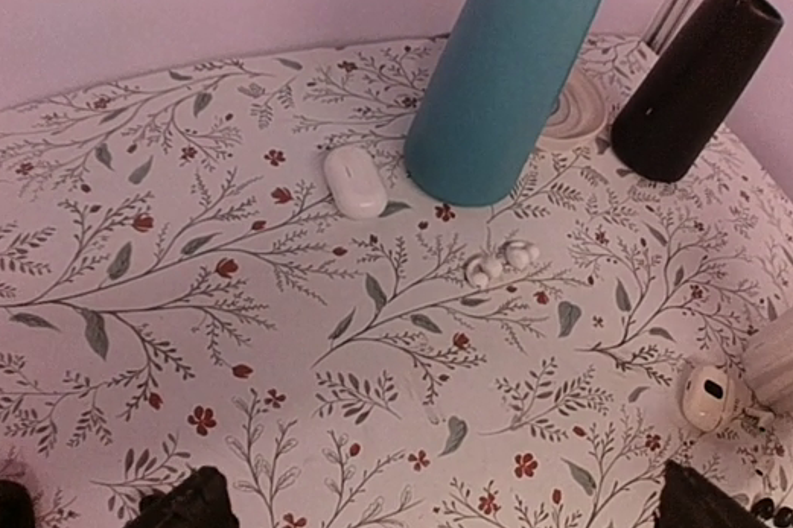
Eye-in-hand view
If the black cylinder seen at x=697, y=79 had been mistakenly moved to exactly where the teal cup seen at x=518, y=34 is, which way would it need to go back in the image, right or left?
(1) right
(2) left
1
Suppose the left side of the image were blacked out. Would the black cylinder seen at x=697, y=79 be hidden?
(1) no
(2) yes
1
If the image were mistakenly rotated a full 360 degrees, which side of centre would the teal cup seen at x=518, y=34 land on, right or left?
(1) right
(2) left
1
